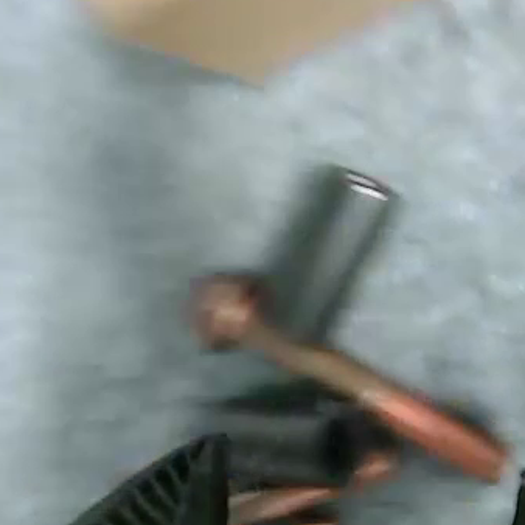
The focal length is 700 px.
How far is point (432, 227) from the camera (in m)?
0.139
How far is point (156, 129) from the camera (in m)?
0.171
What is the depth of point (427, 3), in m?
0.136
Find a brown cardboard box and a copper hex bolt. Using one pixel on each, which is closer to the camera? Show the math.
Brown cardboard box: at (238, 13), depth: about 11.9 cm
Copper hex bolt: at (227, 300), depth: about 15.3 cm
Compare the depths: 11.9 < 15.3
Closer: brown cardboard box
